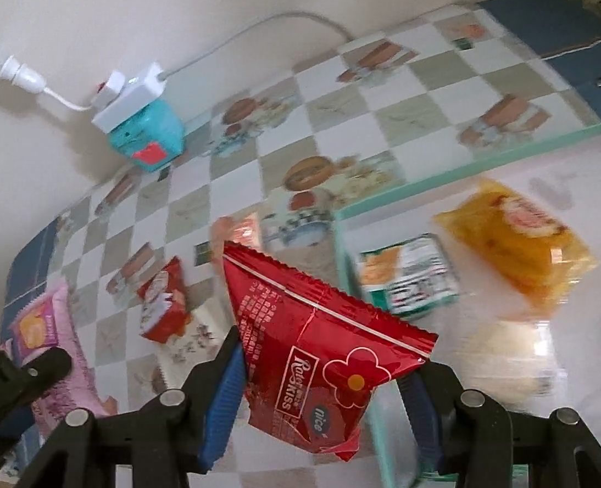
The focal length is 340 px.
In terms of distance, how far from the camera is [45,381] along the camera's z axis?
0.133 m

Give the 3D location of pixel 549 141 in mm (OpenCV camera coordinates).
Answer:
(197, -83, 207)

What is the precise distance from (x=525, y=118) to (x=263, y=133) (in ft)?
0.945

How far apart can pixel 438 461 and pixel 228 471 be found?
234 millimetres

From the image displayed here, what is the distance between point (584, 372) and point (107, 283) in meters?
0.501

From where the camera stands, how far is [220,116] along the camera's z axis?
439 millimetres

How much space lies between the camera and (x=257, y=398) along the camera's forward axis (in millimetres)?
106

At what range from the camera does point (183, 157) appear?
1.427 ft

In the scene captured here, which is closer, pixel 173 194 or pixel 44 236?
pixel 173 194

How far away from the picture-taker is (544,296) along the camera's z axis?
0.166m

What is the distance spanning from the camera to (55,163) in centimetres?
46.6

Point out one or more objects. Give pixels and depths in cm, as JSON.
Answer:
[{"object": "pale packet", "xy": [505, 357], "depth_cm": 15.1}, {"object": "orange packet", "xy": [516, 241], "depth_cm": 17.6}, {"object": "red snack packet", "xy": [312, 352], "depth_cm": 9.3}, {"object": "green-and-white packet", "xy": [408, 280], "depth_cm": 20.9}, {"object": "teal-rimmed white tray", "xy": [477, 173], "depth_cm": 23.3}, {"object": "small red packet", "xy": [161, 308], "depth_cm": 27.4}]

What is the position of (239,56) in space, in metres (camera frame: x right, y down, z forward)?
(-0.086, -0.255, 0.404)

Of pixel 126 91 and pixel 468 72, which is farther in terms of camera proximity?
pixel 126 91

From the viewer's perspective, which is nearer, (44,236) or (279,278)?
(279,278)

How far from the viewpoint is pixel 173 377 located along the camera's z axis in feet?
0.890

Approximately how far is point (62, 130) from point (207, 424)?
0.552 meters

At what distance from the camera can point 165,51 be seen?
370 millimetres
